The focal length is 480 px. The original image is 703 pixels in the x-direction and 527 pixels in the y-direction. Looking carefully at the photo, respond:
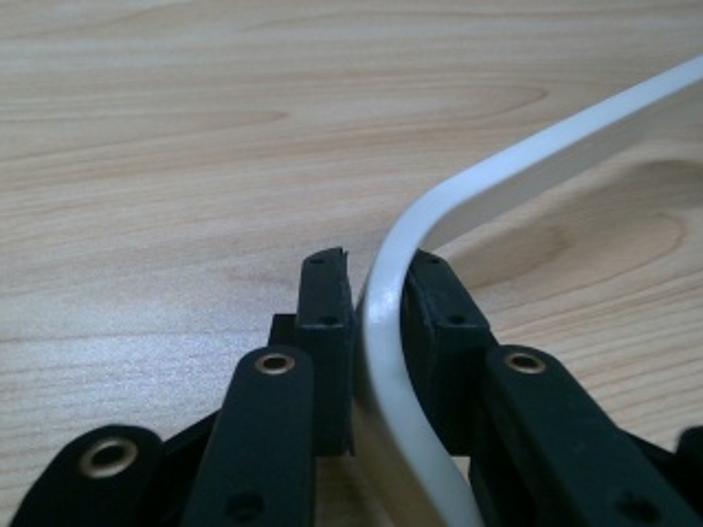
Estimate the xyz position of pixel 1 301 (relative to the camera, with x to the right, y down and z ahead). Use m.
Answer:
(-0.085, 0.009, 0.110)

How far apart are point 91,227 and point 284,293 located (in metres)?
0.055

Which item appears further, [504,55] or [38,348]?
[504,55]

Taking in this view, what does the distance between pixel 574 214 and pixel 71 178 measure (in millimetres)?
151

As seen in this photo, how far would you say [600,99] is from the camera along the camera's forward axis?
18.4 cm

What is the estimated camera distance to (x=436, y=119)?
0.165 m

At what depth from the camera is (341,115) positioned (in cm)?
16.0

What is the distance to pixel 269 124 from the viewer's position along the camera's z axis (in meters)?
0.153

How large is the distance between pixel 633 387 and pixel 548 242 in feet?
0.147

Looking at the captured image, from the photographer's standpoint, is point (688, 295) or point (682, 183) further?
point (682, 183)

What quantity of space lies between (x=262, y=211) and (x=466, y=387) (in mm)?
80

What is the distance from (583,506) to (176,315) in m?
0.095

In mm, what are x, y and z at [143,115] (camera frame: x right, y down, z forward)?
(-66, -47, 147)

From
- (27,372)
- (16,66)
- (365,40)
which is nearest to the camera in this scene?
(27,372)

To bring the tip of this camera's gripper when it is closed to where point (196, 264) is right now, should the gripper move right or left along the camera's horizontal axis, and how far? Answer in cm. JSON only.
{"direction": "left", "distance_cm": 4.4}

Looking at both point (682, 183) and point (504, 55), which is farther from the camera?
point (504, 55)

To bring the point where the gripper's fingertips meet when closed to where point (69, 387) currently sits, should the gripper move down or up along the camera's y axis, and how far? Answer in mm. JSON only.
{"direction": "down", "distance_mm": 20}

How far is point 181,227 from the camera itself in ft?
0.421

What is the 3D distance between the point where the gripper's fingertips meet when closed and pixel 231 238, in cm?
4.1

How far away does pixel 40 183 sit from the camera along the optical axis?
0.422 feet

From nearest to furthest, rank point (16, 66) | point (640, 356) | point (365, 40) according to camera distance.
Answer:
point (640, 356), point (16, 66), point (365, 40)

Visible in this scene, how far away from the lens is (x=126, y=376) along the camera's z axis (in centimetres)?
10.6

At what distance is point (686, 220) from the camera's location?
0.157 meters

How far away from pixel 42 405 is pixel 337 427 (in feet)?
0.227

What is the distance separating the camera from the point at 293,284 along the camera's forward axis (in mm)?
125

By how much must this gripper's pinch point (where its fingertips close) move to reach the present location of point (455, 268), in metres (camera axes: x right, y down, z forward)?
(0.025, -0.006, 0.018)

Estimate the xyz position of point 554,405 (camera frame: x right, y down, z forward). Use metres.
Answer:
(0.026, 0.018, 0.063)
